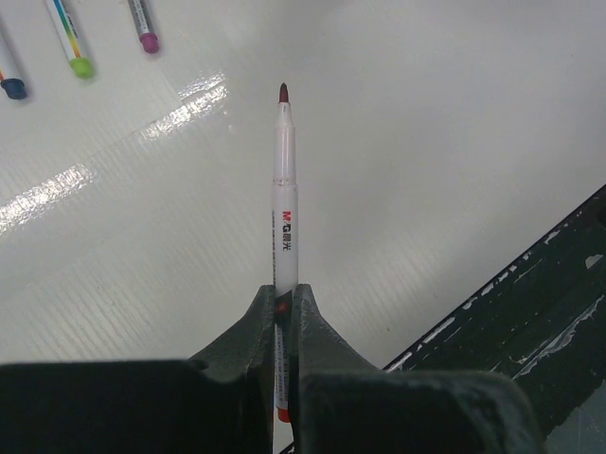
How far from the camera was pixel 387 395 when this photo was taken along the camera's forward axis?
1.28 inches

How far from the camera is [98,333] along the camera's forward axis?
0.209 meters

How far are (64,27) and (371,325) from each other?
0.848 ft

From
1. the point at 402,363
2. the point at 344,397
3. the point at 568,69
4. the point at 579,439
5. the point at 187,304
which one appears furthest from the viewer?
the point at 568,69

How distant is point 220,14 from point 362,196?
0.151 metres

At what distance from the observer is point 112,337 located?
210 millimetres

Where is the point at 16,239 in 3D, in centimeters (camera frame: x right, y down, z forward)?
(-16.3, 0.5, 20.3)

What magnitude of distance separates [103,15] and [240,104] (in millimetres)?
96

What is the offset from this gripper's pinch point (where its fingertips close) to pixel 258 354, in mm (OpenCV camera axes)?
(-3, 3, -66)

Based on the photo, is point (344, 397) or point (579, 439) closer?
point (344, 397)

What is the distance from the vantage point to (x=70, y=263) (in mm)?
208

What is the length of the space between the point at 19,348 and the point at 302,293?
0.176m

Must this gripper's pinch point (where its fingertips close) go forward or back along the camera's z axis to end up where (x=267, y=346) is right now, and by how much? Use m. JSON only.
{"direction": "back", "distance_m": 0.061}

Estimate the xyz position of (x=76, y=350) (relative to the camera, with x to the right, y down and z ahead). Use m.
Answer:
(-0.131, 0.068, 0.205)

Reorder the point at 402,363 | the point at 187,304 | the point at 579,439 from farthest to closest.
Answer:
the point at 579,439 → the point at 402,363 → the point at 187,304

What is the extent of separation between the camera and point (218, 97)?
0.233m

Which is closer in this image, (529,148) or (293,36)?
(293,36)

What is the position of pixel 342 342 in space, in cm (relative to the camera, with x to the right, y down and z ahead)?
(0.8, 2.7, 8.9)

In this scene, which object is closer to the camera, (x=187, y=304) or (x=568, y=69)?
(x=187, y=304)

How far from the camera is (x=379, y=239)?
24.9cm

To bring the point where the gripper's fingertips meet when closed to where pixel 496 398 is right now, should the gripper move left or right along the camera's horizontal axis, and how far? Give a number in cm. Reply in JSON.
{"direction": "right", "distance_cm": 2.5}

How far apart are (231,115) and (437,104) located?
0.148 metres

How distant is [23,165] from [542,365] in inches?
14.19

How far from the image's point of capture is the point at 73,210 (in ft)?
0.691

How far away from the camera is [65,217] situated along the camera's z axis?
0.209 m

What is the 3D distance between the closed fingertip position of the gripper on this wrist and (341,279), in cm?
9.8

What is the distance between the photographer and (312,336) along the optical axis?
0.092m
